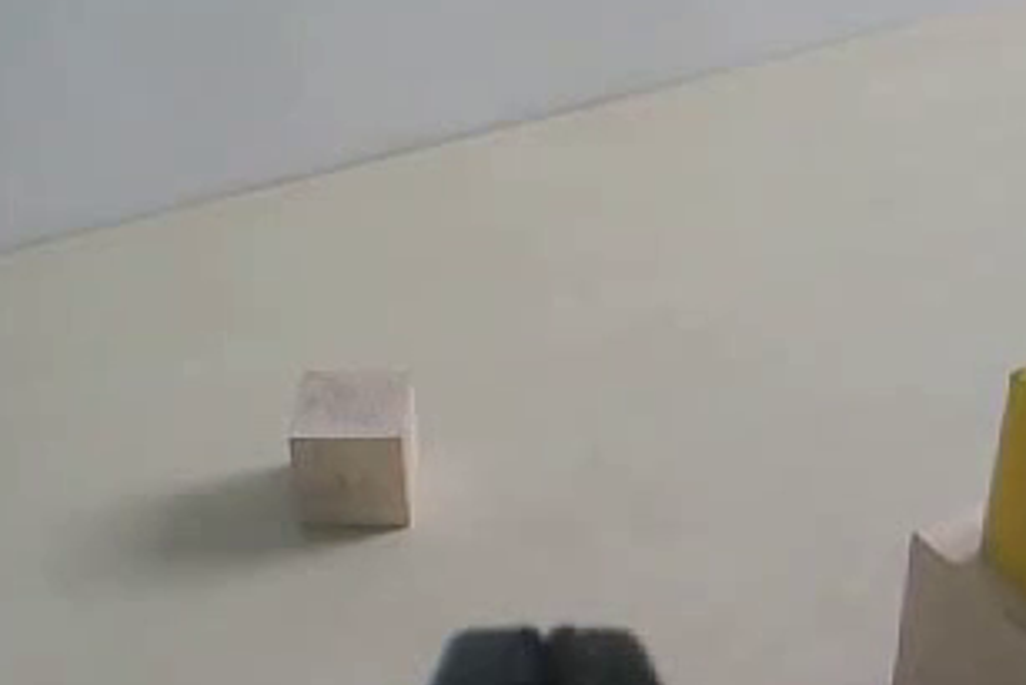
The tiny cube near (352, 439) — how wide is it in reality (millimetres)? 41
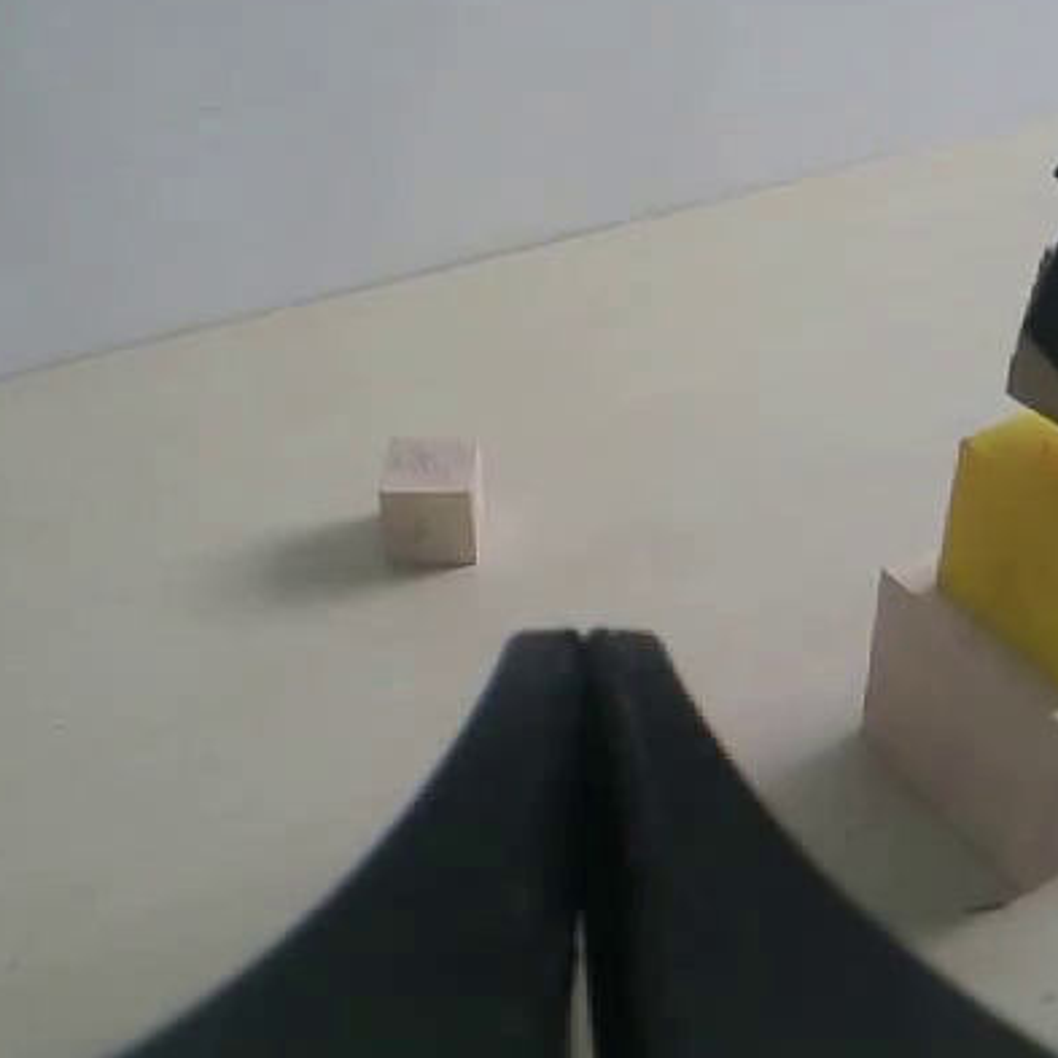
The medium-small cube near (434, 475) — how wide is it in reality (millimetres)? 43
